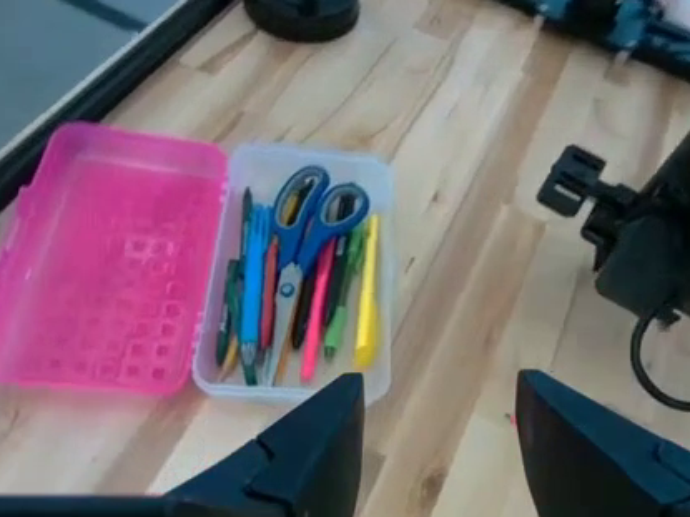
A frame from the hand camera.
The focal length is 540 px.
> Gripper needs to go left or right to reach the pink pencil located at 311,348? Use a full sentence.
In this image, the pink pencil located at 311,348 sits on the gripper's left.
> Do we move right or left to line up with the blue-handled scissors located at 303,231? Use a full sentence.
To line up with the blue-handled scissors located at 303,231, the gripper must shift left.
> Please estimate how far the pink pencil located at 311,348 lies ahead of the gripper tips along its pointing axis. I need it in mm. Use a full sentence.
Depth-wise, along the approach, the pink pencil located at 311,348 lies in front of the fingers by 263mm.
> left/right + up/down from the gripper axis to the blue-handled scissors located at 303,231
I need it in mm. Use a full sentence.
In gripper coordinates, pointing the fingers straight at the blue-handled scissors located at 303,231 calls for a shift of 84mm left and 37mm down.
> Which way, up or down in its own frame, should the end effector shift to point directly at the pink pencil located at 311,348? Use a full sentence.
In the gripper's frame, pointing straight at the pink pencil located at 311,348 requires the gripper to move down.
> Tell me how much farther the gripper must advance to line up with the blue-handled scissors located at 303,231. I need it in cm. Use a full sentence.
The approach depth from the fingertips to the blue-handled scissors located at 303,231 is about 33cm.
